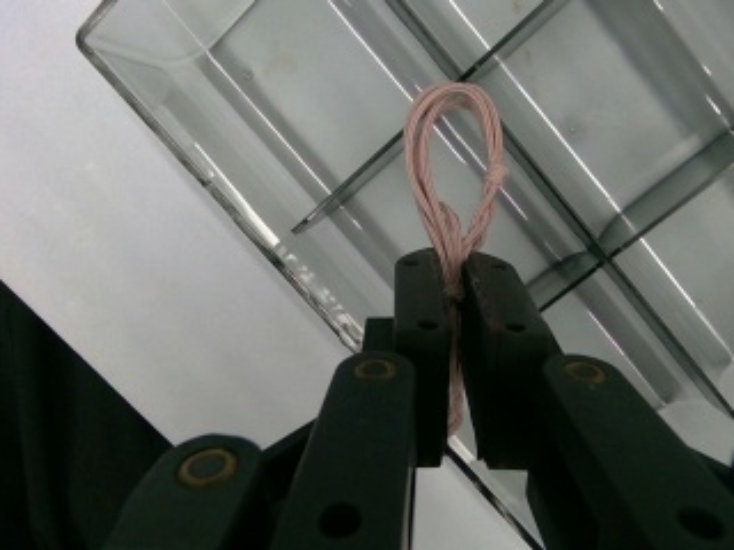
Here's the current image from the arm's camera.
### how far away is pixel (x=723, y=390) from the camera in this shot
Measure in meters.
0.151 meters.

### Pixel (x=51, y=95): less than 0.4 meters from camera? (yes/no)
Yes.

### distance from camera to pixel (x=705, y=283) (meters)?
0.144 meters.

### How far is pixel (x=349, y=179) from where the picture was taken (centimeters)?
15.4 centimeters.

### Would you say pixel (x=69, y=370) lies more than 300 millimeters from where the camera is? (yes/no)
No.

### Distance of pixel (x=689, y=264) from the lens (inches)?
5.6 inches.

